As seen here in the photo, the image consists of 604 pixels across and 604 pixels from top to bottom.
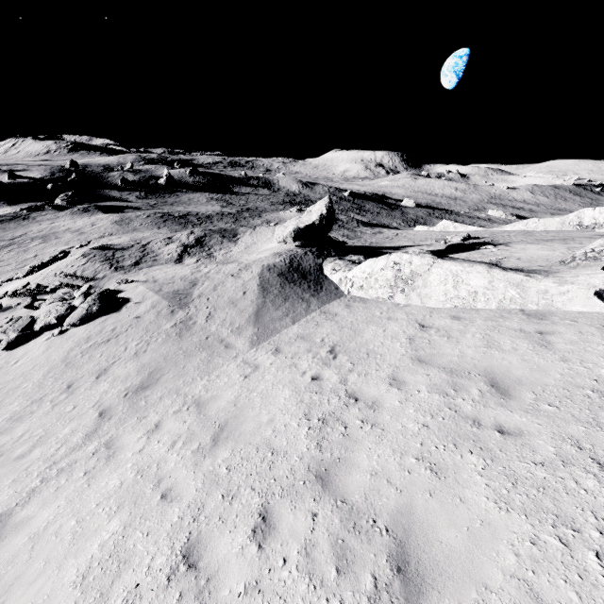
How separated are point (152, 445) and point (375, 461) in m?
5.00

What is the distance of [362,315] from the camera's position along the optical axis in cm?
1153

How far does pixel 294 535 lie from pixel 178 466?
2.97 m

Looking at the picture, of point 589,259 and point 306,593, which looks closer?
point 306,593

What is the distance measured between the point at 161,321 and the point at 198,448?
782 centimetres

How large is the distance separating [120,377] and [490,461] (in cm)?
1011

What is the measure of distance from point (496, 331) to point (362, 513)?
6.48m

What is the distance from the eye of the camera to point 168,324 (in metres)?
12.6

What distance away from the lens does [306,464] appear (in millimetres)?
5430

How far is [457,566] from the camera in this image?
11.5 feet

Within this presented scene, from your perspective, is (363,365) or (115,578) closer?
(115,578)

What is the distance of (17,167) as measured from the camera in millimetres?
78688

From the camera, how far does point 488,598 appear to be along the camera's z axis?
10.4ft

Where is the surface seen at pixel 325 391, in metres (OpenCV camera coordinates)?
(0.57, 2.21, 7.47)

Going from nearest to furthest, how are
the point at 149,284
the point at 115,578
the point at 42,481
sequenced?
1. the point at 115,578
2. the point at 42,481
3. the point at 149,284

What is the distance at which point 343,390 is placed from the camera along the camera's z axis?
7.34m

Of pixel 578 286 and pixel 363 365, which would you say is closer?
pixel 363 365

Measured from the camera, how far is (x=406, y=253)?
12305 mm

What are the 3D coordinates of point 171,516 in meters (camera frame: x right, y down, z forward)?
(-2.17, 3.56, 5.01)

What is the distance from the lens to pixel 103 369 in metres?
10.4

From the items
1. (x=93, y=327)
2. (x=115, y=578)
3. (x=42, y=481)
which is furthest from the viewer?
(x=93, y=327)

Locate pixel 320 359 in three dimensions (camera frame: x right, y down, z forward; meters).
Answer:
(0.55, 1.71, 9.03)

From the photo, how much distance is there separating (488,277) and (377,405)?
6.88 m
